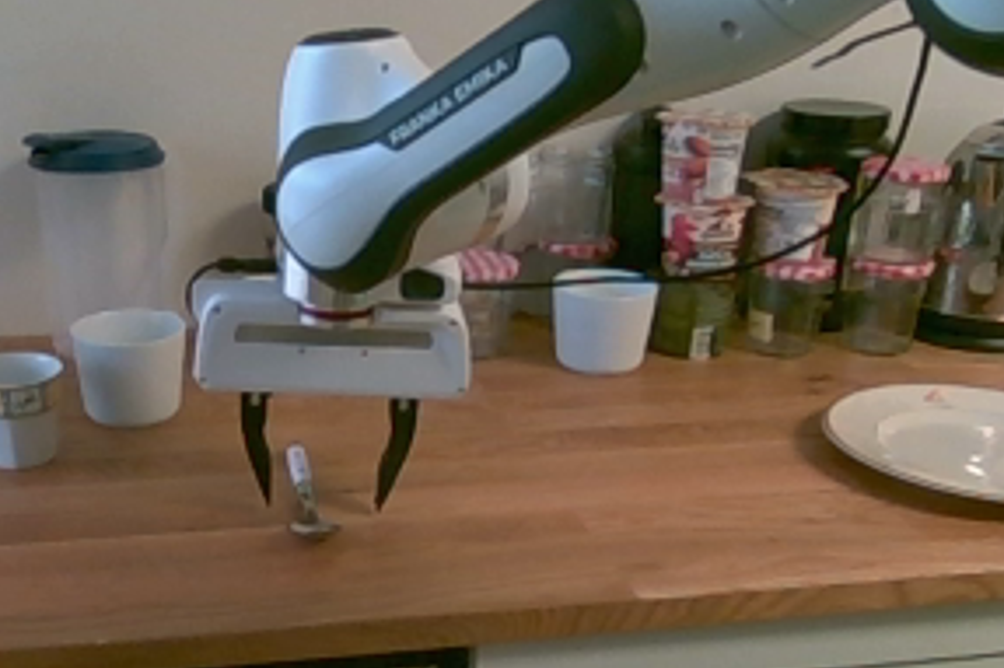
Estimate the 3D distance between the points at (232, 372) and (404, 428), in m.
0.13
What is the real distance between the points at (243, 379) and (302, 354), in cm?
4.7
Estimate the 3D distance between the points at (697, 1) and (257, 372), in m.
0.43
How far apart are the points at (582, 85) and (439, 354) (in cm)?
31.7
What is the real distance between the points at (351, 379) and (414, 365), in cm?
4.6
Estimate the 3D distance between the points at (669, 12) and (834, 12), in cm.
7.6
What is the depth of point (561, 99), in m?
0.71
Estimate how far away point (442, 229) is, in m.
0.84
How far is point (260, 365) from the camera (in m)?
1.01
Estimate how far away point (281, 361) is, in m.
1.01
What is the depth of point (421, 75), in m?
0.89
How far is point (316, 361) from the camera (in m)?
1.01
